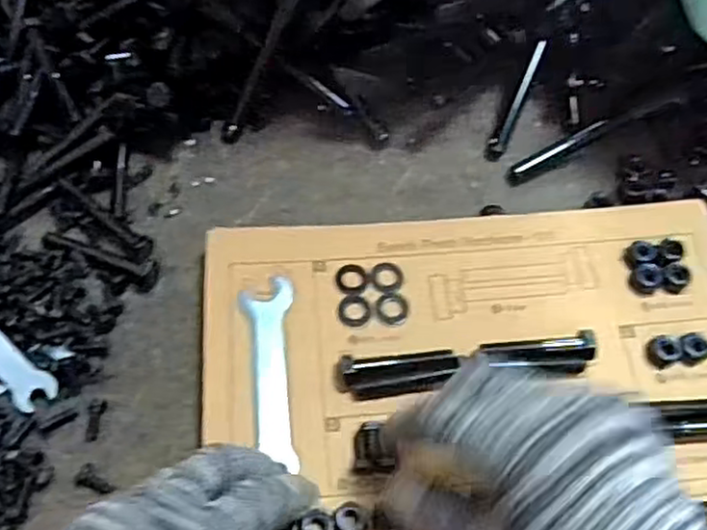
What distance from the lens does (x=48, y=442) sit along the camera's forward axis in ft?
1.178

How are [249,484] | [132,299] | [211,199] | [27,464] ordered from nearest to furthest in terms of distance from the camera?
[249,484]
[27,464]
[132,299]
[211,199]

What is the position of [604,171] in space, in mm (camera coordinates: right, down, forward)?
(165, -62, 456)

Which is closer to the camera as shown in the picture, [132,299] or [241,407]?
[241,407]

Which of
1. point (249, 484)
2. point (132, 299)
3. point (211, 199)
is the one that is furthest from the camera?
point (211, 199)

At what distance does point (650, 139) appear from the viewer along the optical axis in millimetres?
468

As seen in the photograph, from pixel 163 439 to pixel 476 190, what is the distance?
24.6cm

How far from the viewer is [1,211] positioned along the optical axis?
0.422 meters

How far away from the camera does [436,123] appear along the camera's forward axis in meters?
0.486

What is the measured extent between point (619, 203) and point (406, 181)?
136 mm

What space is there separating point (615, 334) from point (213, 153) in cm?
27.6

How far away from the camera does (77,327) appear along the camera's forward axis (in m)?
0.388

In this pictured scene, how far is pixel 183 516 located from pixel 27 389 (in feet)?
0.535

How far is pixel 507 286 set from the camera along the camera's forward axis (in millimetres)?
397

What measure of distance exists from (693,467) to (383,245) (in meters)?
0.199

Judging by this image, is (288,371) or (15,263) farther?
(15,263)

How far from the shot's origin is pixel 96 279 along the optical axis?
1.336 feet

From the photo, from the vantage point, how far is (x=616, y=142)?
465mm

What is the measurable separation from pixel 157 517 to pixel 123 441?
0.131m

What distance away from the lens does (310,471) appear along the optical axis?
0.336m

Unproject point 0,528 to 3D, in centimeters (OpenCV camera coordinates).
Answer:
(-17.0, 12.7, 33.4)

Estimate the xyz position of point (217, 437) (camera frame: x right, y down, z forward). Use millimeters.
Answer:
(-67, 85, 343)

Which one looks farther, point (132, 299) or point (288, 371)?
point (132, 299)
